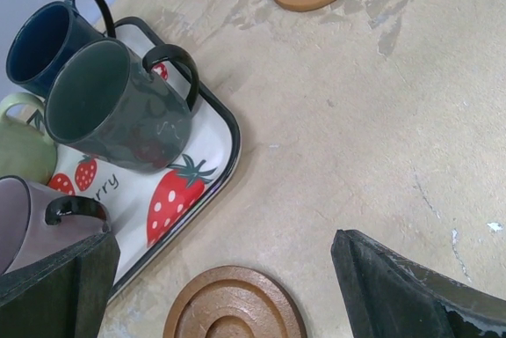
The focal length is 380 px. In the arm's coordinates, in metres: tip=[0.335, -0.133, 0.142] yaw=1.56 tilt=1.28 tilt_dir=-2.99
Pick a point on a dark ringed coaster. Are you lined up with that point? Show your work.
Dark ringed coaster: at (234, 326)
Where the gripper would land if it went straight down: (323, 280)
Offset right in the image ≈ -0.064 m
Offset up in the image ≈ -0.029 m
Image right, in the arm's axes = (cos(yaw), sin(yaw)) = (cos(1.56), sin(1.56)) = (0.011, 1.000)
Image up, in the arm's axes = (-sin(yaw), cos(yaw)) = (-1.000, 0.011)
Move = offset right * image right + offset up * image up = -0.064 * (0.011, 1.000) + (-0.029) * (-1.000, 0.011) = (0.028, -0.064) m
New position = tip + move = (0.335, -0.133) + (0.028, -0.064) = (0.363, -0.197) m
Length of the move = sqrt(0.028^2 + (-0.064)^2) = 0.070 m
Lined up (within 0.02 m)? 0.070 >= 0.02, so no
